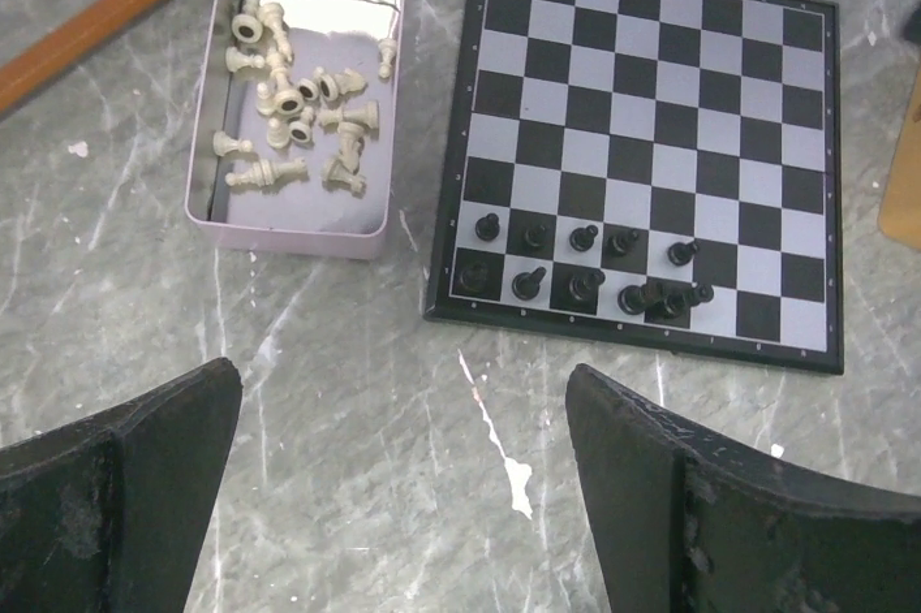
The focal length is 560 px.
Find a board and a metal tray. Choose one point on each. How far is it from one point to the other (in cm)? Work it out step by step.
Board: pixel (645, 104), depth ≈ 39.0 cm
Metal tray: pixel (304, 216), depth ≈ 37.2 cm
Offset across the image ≈ 24.7 cm
Depth offset = 39.0 - 37.2 = 1.8 cm
Straight-line distance = √(offset across the image² + depth offset²) = √(24.7² + 1.8²) = 24.8 cm
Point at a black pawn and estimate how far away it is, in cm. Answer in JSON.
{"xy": [526, 281], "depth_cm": 34.8}
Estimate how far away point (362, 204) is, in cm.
37.7
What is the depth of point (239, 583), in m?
0.33
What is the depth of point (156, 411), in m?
0.10
